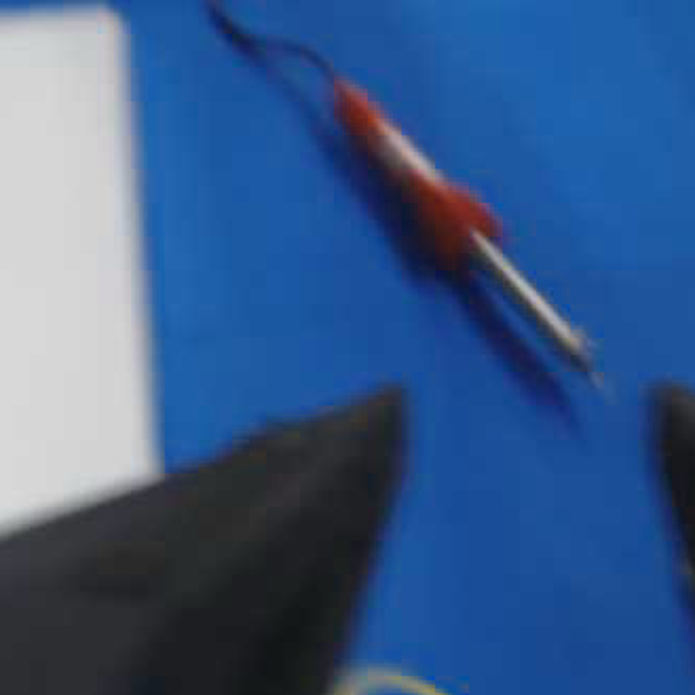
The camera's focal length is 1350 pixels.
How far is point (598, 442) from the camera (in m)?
0.432
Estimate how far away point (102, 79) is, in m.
0.568
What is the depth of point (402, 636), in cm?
37.3
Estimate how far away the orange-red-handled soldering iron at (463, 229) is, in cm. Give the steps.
Real size ≈ 2.5 cm
Endpoints: (433, 252), (489, 210)
Size in the image = √((489 - 433)² + (252 - 210)²) = 70 px
Distance = focal length · real size / size in the image = 1350 · 2.5 / 70 = 48.2 cm
